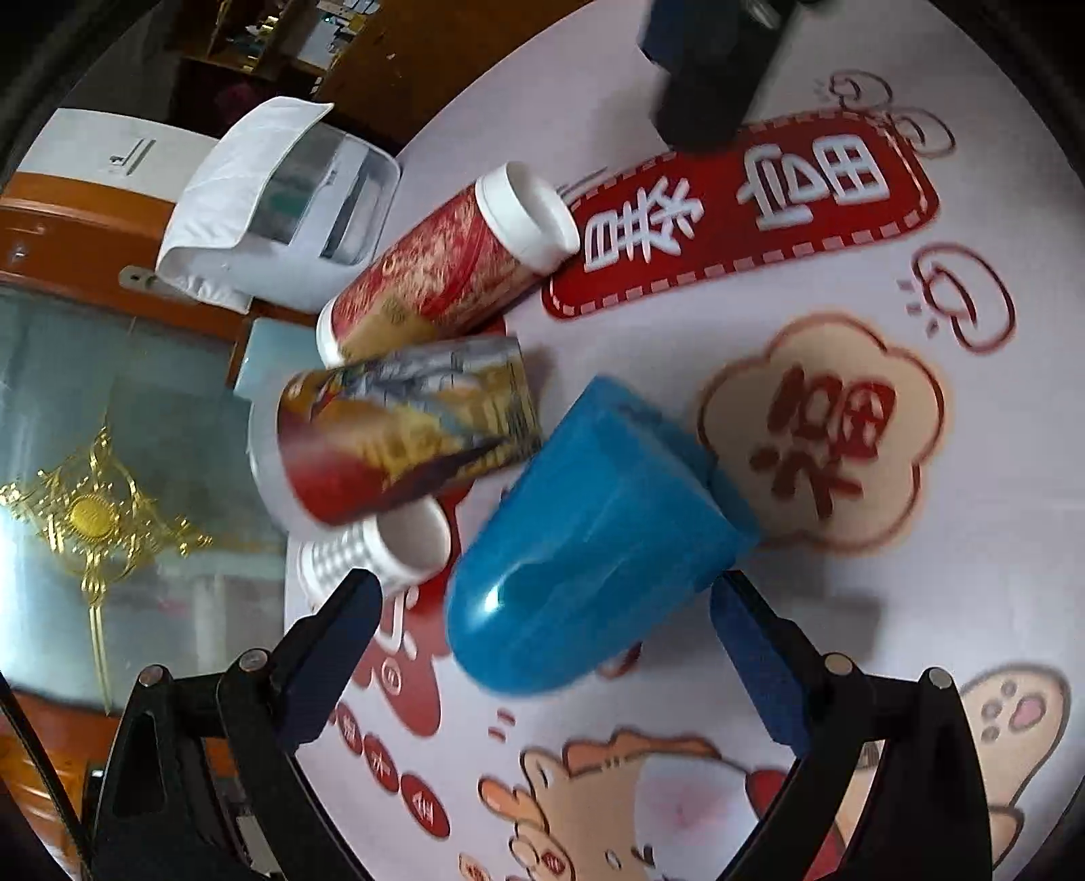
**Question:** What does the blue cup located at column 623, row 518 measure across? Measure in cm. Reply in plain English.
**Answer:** The blue cup located at column 623, row 518 is approximately 5.6 centimetres in width.

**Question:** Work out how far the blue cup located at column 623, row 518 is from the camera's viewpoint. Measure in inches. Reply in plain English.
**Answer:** Measured from the camera, the blue cup located at column 623, row 518 is 3.8 inches away.

